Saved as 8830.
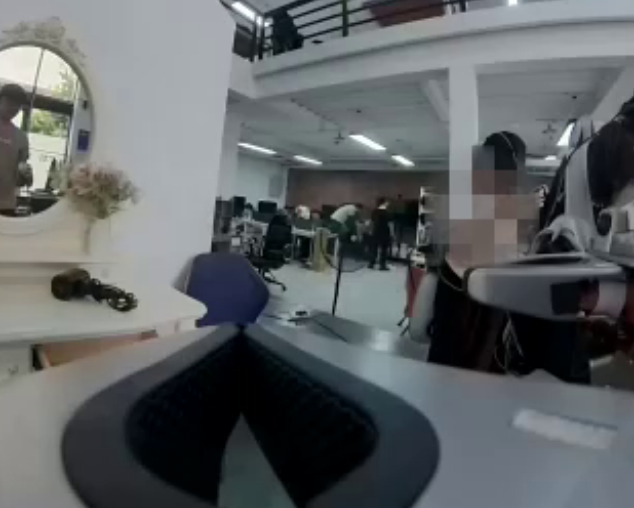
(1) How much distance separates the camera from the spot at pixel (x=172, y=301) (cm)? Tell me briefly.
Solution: Depth: 87.0 centimeters.
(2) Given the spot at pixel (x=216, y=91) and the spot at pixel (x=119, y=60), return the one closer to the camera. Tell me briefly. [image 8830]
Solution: The spot at pixel (x=119, y=60) is nearer the lens.
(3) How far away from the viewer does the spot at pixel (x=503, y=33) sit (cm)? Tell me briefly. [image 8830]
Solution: 204.6 centimeters, roughly.
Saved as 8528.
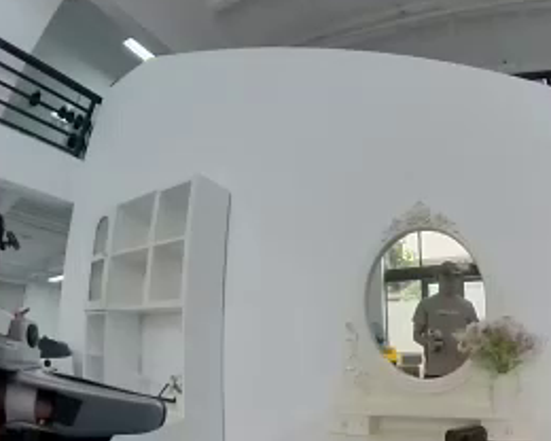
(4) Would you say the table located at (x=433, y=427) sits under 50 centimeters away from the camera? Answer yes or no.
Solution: No
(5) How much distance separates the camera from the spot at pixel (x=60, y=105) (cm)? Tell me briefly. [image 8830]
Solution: It's about 69.0 centimeters away.
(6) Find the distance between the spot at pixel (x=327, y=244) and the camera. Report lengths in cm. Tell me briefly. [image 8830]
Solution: I'd estimate 608.5 centimeters.
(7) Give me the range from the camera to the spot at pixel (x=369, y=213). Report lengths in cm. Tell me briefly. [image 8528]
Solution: About 129.2 centimeters from the camera.
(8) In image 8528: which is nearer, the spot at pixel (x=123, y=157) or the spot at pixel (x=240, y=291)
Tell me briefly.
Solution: The spot at pixel (x=240, y=291), it seems.
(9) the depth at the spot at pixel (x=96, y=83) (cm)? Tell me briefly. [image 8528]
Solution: Roughly 400.8 centimeters.
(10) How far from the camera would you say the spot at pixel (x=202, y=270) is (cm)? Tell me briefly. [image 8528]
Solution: Roughly 155.2 centimeters from the viewpoint.
